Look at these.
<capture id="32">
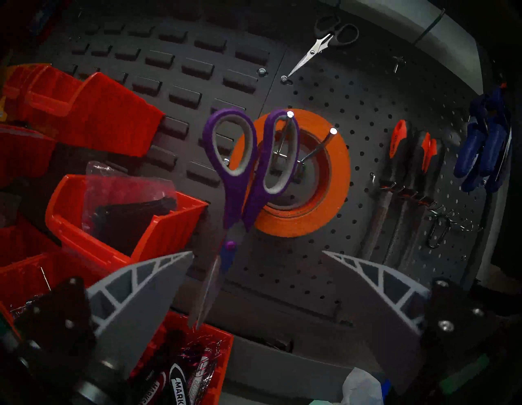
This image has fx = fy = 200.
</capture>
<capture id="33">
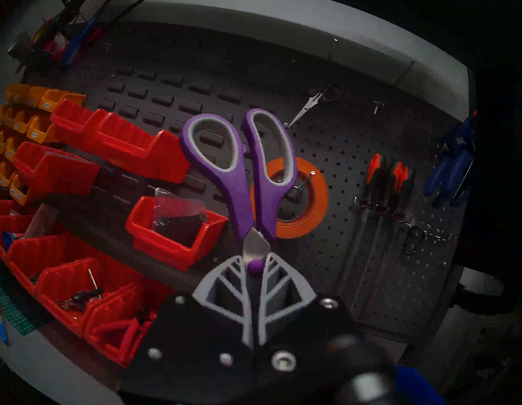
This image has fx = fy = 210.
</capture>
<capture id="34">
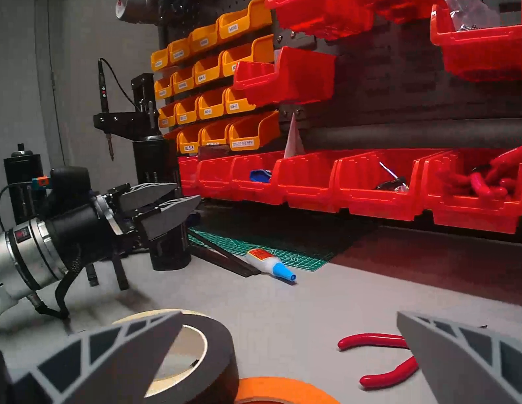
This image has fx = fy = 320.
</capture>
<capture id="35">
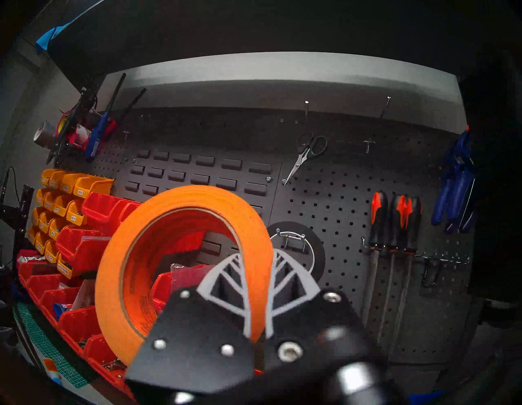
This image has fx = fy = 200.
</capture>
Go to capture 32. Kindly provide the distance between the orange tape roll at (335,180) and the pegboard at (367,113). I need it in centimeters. 18.8 cm.
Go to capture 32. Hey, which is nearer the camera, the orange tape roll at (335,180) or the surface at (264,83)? The orange tape roll at (335,180).
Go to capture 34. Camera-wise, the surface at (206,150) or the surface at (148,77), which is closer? The surface at (206,150).
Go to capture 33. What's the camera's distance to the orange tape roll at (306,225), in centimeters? 29.8 cm.
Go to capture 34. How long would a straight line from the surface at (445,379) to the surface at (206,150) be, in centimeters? 62.8 cm.
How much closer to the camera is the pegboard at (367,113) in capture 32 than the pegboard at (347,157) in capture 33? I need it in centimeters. 12.7 cm.
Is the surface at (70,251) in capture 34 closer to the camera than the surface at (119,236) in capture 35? No.
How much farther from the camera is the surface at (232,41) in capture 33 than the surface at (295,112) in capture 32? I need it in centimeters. 26.2 cm.
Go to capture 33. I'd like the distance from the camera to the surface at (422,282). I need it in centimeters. 39.1 cm.
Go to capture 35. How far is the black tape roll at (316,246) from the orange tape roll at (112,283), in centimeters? 25.3 cm.
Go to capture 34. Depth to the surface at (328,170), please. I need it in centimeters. 53.8 cm.
